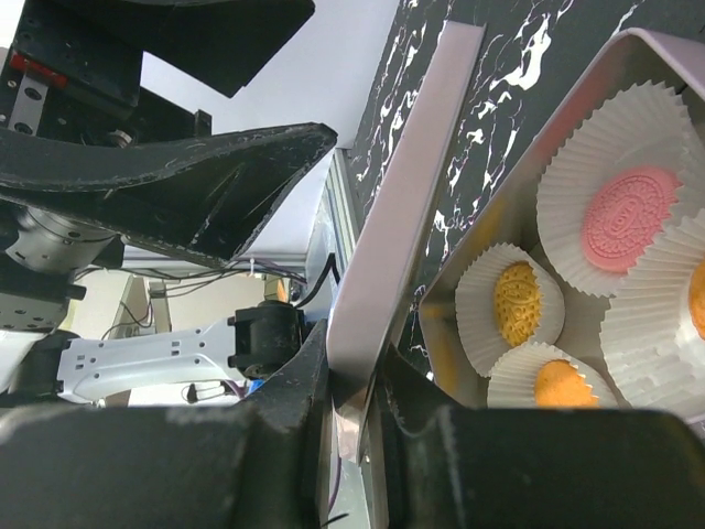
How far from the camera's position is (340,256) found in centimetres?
64.2

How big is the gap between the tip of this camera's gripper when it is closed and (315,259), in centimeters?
65.2

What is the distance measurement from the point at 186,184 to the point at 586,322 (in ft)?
0.620

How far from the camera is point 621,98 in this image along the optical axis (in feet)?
0.519

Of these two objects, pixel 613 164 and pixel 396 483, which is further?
pixel 613 164

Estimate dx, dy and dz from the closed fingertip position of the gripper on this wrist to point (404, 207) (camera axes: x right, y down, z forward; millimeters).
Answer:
(12, -33, -54)

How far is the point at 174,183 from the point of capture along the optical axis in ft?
0.579

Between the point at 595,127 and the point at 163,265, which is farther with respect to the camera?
the point at 163,265

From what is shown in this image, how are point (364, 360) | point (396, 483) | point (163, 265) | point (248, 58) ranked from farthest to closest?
point (163, 265) → point (248, 58) → point (364, 360) → point (396, 483)

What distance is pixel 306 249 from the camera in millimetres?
893

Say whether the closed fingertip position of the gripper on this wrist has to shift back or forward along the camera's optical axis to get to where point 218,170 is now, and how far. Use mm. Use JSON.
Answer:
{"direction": "forward", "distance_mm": 25}

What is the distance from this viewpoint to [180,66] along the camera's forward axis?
23.6 centimetres

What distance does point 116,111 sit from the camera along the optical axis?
20.9cm

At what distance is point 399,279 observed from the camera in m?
0.091

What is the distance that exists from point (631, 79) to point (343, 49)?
0.457 meters

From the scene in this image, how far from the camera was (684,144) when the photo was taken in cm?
13.5

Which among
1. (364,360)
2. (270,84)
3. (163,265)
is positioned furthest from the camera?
(163,265)

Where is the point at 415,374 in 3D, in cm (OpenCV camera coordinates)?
(1.3, 2.3, 9.3)

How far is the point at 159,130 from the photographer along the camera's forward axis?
234mm

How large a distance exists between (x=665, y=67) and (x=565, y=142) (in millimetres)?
42

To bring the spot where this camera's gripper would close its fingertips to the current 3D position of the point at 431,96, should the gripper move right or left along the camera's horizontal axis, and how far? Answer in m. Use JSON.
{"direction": "right", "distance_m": 0.021}

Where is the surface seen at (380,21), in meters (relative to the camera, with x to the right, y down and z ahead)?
(0.028, -0.292, 0.505)

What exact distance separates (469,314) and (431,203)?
0.186 meters

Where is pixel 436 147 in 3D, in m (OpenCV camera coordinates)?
(0.019, -0.029, 0.103)

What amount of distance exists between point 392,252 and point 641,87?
4.95 inches

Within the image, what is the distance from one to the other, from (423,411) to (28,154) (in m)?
0.158

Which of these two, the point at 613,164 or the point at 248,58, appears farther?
the point at 248,58
